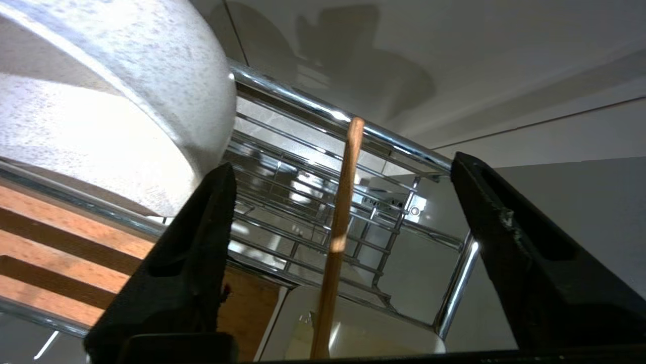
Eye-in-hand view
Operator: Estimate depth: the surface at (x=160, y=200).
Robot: It's 18.0 cm away.
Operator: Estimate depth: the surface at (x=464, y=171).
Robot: It's 11.4 cm away.
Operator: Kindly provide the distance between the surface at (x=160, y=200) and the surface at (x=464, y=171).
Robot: The distance is about 15.4 cm.
